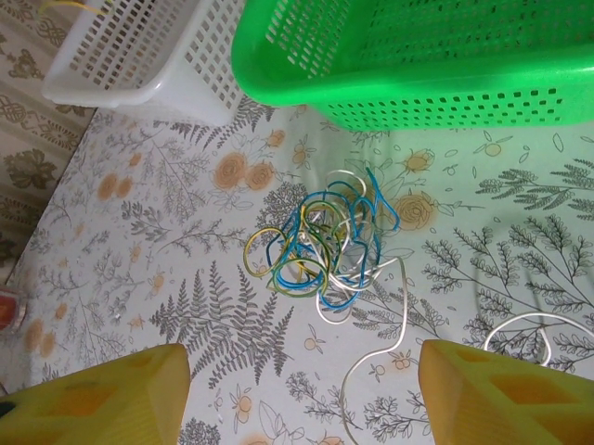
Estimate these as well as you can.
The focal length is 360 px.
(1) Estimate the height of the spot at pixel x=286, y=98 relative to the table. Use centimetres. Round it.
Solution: 9 centimeters
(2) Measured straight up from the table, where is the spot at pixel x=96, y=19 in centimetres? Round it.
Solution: 9 centimeters
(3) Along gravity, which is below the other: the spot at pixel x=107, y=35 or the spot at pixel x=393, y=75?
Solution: the spot at pixel x=107, y=35
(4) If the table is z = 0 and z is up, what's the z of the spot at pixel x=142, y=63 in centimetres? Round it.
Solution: 3 centimeters
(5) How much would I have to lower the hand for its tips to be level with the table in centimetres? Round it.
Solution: 15 centimeters
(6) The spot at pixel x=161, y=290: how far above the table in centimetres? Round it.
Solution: 0 centimeters
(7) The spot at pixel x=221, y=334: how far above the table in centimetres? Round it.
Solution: 0 centimeters
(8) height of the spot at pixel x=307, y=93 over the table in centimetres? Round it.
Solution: 10 centimeters
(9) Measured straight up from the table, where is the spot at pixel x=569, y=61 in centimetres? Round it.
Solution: 10 centimeters
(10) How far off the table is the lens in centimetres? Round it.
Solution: 23 centimeters
